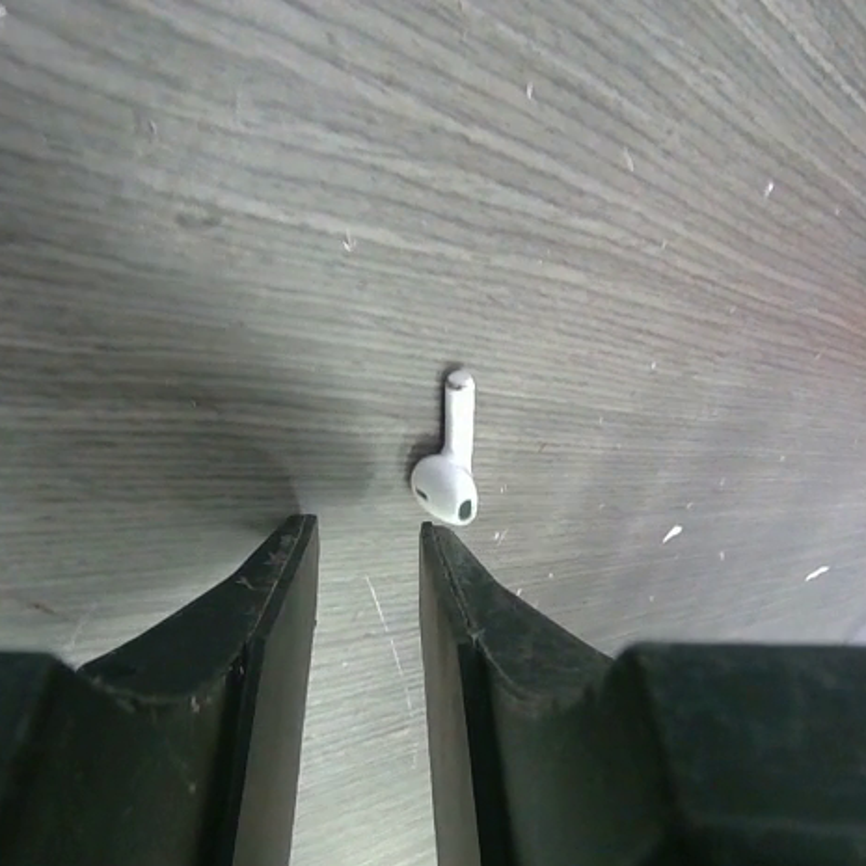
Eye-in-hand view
Q1. The white earbud at (449, 468) is on the left or the right of the end effector?
[a] right [b] left
A1. a

Q2. Determine if the end effector, advanced 40 millimetres along its pointing direction, would still be short of the white earbud at (449, 468).
[a] Yes [b] No
A2. b

